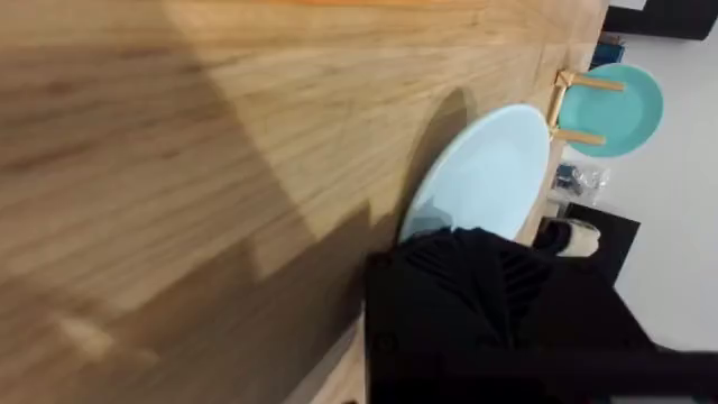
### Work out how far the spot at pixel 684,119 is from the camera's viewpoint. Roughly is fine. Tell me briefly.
The depth is 1.94 meters.

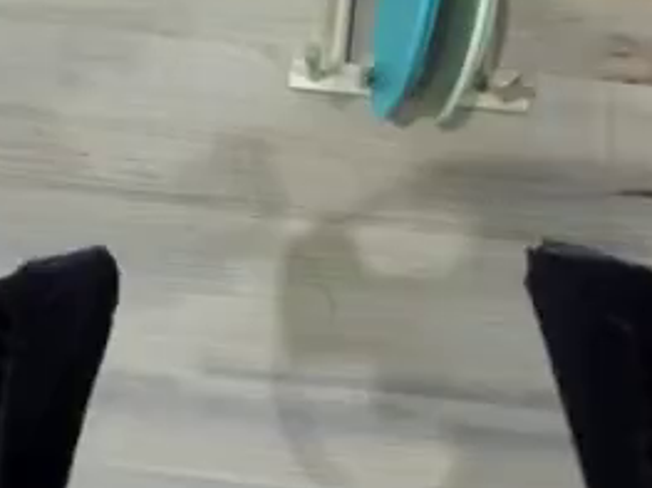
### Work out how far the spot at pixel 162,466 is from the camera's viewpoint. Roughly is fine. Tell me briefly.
The depth is 0.49 meters.

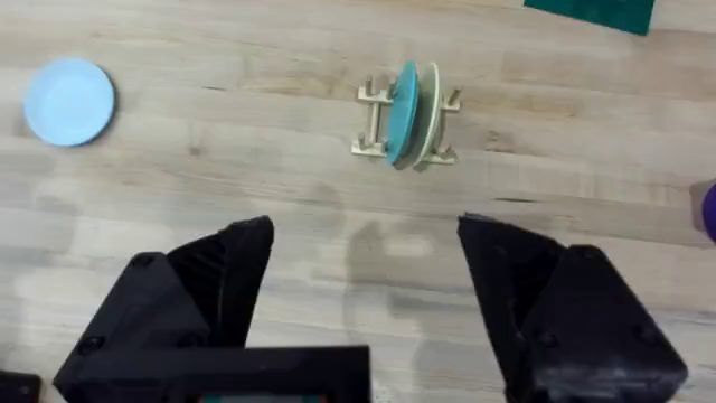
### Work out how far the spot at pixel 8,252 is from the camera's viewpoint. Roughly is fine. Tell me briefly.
The depth is 0.51 meters.

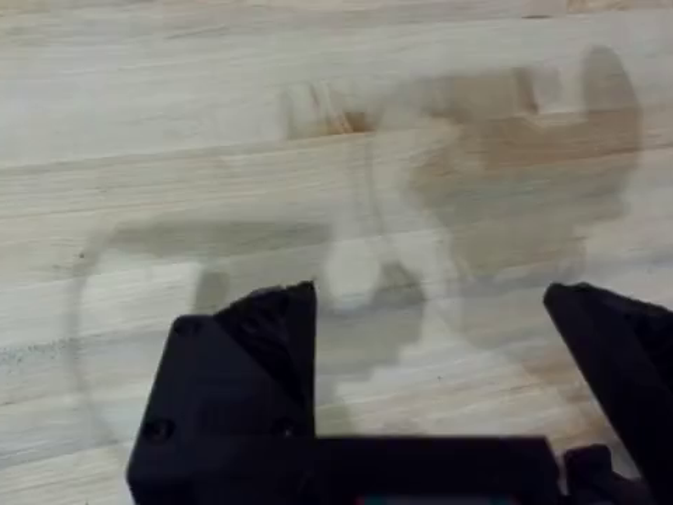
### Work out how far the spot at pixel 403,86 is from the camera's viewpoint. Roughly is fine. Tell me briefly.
The depth is 0.46 meters.

